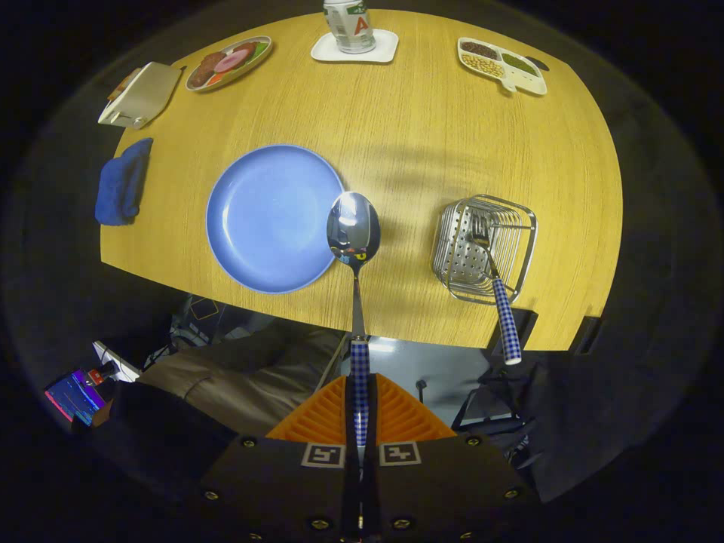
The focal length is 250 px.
Query: How far is the wooden table at (418, 128) from the blue plate at (267, 219), in centimetres?
Result: 24.6 centimeters.
Query: What's the as-the-crow-flies distance from the spot at (224, 400) to the spot at (426, 161), in centimetres?
Result: 46.4 centimeters.
Query: What is the true 3D distance from the spot at (263, 202) to the spot at (507, 372), in centimetres?
Result: 139.9 centimeters.
Query: What's the camera's distance to the wooden table at (418, 128), in centimetres?
Result: 26.8 centimeters.
Query: How far is the spot at (495, 368) located from the spot at (531, 207), in centimetres?
Result: 117.4 centimeters.
